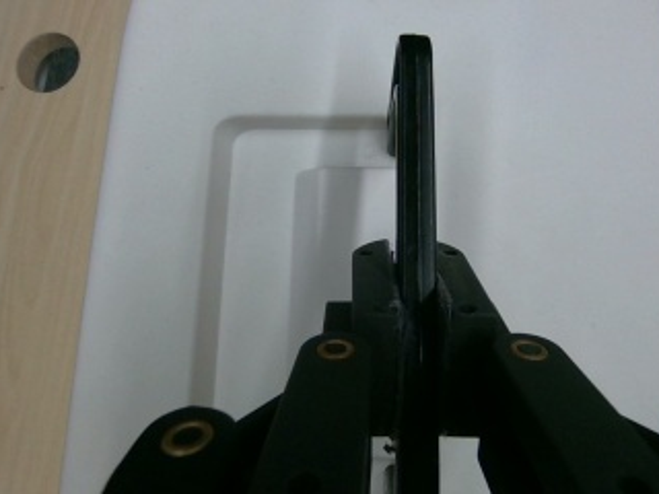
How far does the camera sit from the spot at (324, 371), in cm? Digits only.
7

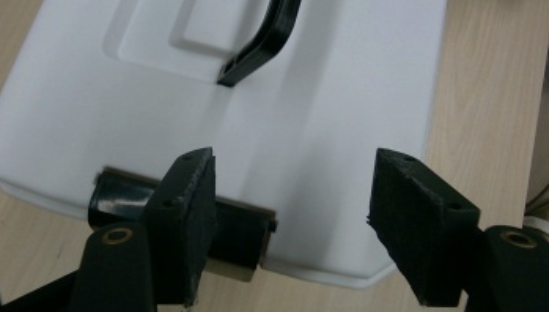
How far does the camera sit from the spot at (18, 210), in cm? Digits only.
26

